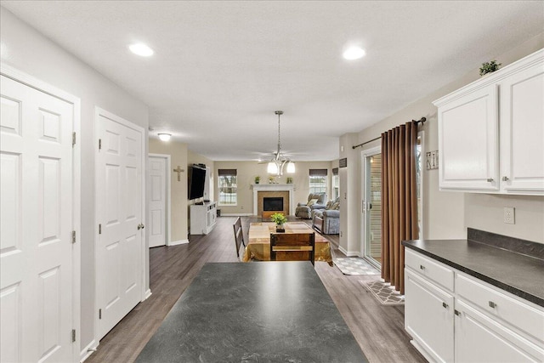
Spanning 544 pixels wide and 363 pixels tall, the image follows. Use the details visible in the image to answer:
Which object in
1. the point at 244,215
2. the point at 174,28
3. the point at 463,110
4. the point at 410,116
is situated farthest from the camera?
the point at 244,215

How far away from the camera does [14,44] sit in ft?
5.42

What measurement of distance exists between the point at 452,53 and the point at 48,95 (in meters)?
2.98

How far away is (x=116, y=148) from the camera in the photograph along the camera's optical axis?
9.15ft

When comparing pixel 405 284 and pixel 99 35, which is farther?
pixel 405 284

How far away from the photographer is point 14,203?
1.67m

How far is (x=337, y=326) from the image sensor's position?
1.03m

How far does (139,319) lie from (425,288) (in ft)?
9.16

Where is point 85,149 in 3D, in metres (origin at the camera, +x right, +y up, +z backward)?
(-1.56, 0.27, -2.33)

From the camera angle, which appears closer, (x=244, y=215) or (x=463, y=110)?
(x=463, y=110)

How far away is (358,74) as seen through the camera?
2551 millimetres

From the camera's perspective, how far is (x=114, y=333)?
2672 millimetres

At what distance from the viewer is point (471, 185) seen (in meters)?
2.13

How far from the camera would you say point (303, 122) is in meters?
4.56

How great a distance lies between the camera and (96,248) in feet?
8.07

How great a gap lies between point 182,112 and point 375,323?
351 cm

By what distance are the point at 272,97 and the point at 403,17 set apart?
1.72 meters

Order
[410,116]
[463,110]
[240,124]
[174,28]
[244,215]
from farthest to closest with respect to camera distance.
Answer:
[244,215]
[240,124]
[410,116]
[463,110]
[174,28]

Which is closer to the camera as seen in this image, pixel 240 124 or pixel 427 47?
pixel 427 47

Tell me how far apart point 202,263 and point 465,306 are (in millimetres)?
4124

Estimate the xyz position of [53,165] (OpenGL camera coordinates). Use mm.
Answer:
(-1540, 114, -1964)

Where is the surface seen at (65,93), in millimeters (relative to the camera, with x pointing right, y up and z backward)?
(-1537, 653, -2072)

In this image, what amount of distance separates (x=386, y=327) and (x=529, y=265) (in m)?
1.44
